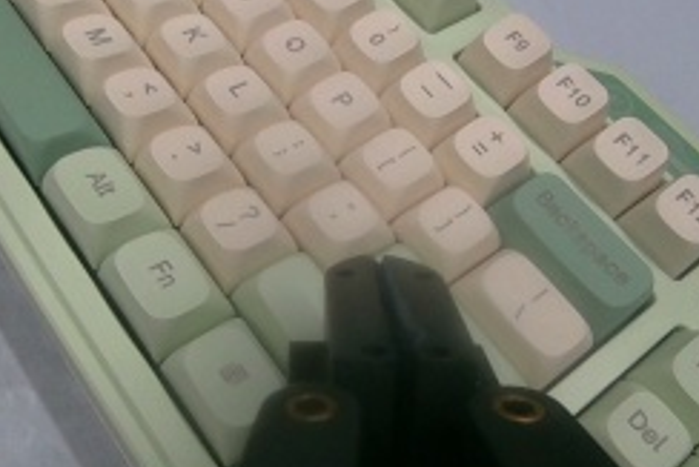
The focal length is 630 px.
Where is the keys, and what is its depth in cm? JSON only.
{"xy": [350, 219], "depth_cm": 12.7}
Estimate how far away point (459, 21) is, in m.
0.163
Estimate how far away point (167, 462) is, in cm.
10.9
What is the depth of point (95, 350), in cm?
11.6
